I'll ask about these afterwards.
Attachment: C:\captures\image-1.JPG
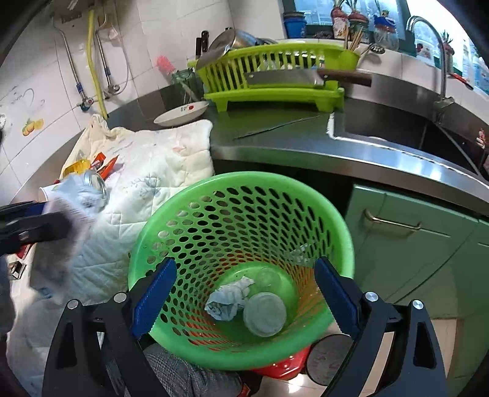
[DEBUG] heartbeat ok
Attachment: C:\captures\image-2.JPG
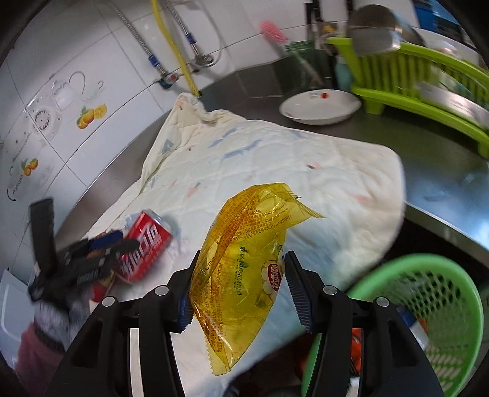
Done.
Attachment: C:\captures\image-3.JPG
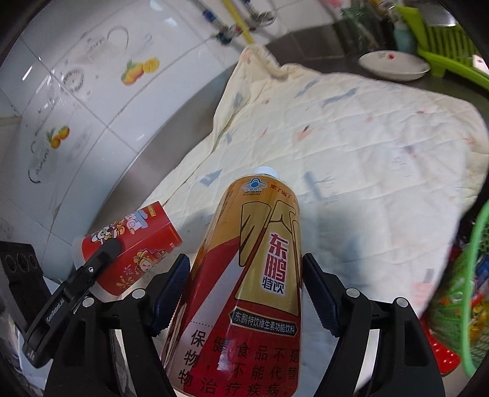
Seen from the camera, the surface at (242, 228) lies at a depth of 105mm.
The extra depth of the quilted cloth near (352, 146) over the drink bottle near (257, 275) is 132mm.
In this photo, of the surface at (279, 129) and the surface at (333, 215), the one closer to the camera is the surface at (333, 215).
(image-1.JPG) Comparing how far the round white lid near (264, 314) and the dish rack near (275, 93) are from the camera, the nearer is the round white lid.
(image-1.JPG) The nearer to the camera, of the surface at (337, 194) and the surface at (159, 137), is the surface at (337, 194).
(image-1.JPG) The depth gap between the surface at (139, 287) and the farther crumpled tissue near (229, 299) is 259mm.
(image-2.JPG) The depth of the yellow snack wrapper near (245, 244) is 95mm.
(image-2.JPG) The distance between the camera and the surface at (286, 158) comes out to 301mm.
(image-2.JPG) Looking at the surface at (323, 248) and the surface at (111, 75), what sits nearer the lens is the surface at (323, 248).
